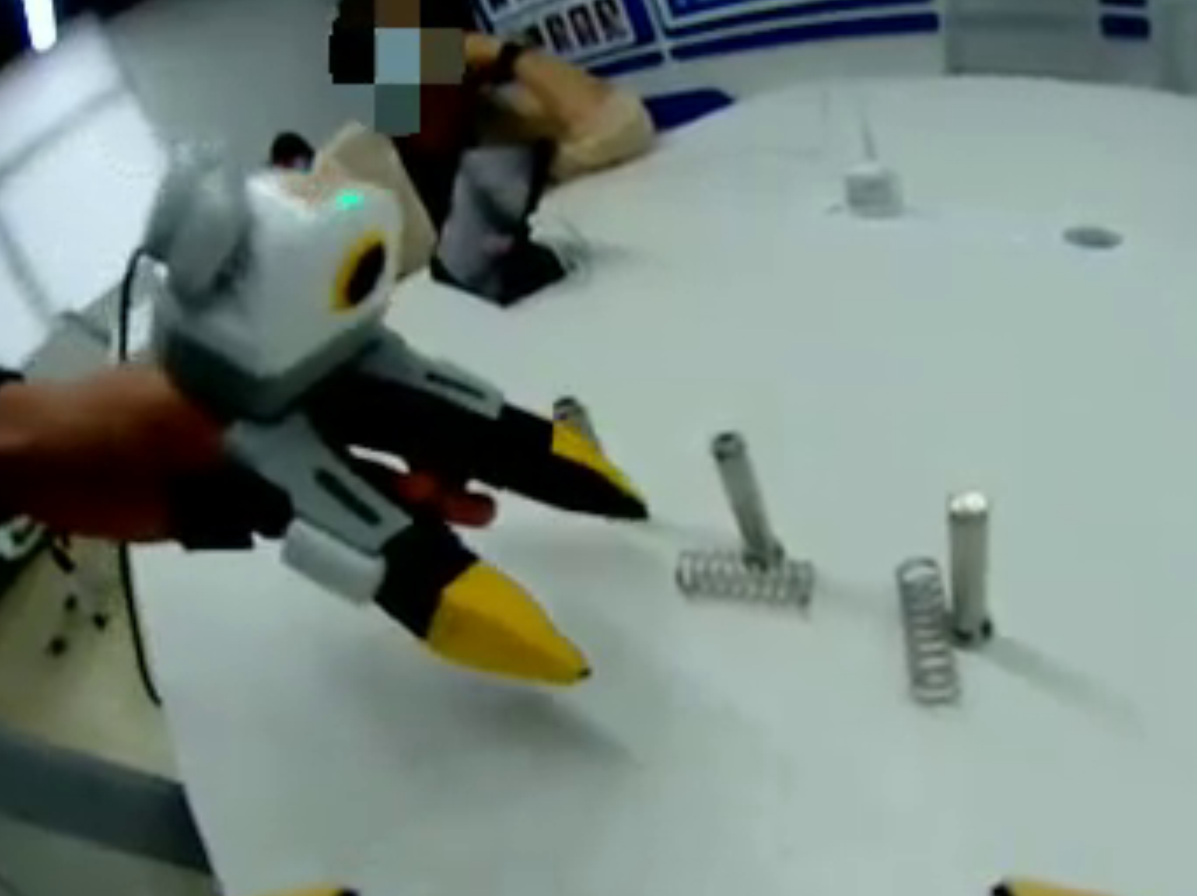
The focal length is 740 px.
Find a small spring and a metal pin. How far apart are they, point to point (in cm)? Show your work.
Small spring: at (715, 575), depth ≈ 28.3 cm
Metal pin: at (964, 516), depth ≈ 19.3 cm
Difference in the image plane ≈ 6.8 cm
Depth difference = 28.3 - 19.3 = 9.0 cm
Distance = √(difference in the image plane² + depth difference²) = √(6.8² + 9.0²) = 11.3 cm
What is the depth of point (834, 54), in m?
2.045
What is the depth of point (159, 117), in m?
2.906
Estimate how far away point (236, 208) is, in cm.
16.0
